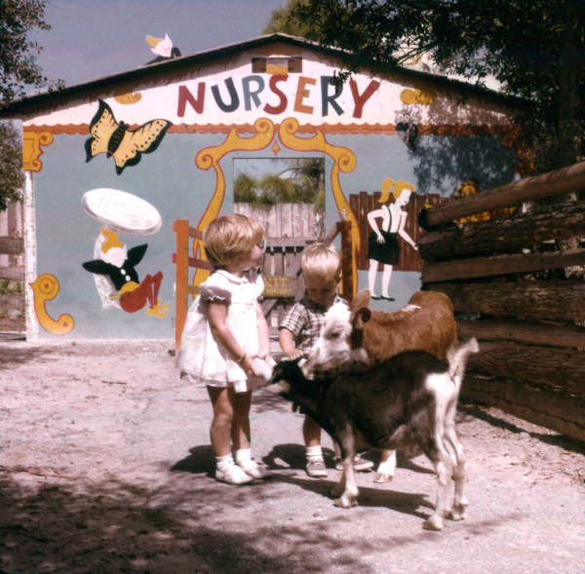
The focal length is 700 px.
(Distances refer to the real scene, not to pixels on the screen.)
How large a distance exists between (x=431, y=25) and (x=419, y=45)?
0.35 metres

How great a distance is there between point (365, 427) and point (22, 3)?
13.2m

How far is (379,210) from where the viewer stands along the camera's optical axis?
11.7 meters

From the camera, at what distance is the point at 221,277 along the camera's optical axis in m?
4.04

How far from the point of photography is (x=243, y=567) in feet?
9.04

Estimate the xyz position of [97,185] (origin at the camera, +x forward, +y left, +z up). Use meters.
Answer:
(11.77, 3.27, 1.70)

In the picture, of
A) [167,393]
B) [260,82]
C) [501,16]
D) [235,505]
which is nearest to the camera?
[235,505]

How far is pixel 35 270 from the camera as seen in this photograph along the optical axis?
11766 millimetres

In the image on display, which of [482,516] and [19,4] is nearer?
[482,516]

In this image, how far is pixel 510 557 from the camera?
289 cm

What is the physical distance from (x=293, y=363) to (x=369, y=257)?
8.15 metres

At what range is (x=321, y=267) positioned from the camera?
13.4ft

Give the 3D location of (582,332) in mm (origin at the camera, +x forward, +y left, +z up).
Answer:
(4922, -2037, -322)

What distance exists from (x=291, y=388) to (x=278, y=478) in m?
0.69

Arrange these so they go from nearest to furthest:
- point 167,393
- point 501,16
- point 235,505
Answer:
point 235,505
point 167,393
point 501,16

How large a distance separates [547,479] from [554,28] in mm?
7463

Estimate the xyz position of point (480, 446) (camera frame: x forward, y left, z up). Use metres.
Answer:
(4.95, -1.33, -1.13)

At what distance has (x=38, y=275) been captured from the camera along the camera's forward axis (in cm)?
1175

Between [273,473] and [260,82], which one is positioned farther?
[260,82]

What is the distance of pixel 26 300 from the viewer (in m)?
11.7

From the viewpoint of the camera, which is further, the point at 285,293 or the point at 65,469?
the point at 285,293

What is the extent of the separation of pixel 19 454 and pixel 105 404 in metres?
1.88

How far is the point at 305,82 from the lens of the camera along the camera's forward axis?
11.7 meters
